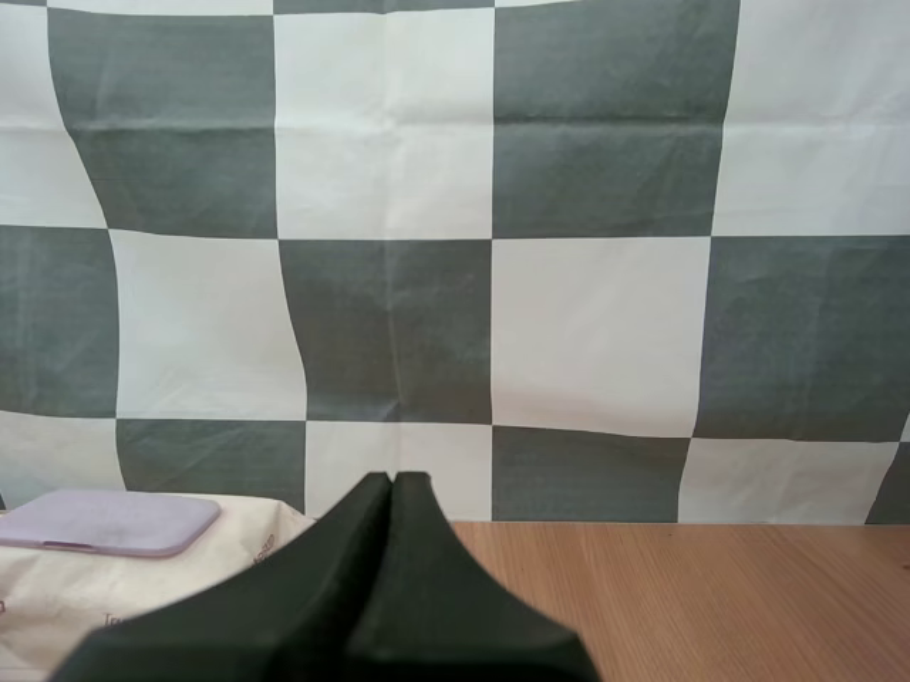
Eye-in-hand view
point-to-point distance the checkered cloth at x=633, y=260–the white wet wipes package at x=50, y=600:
400 mm
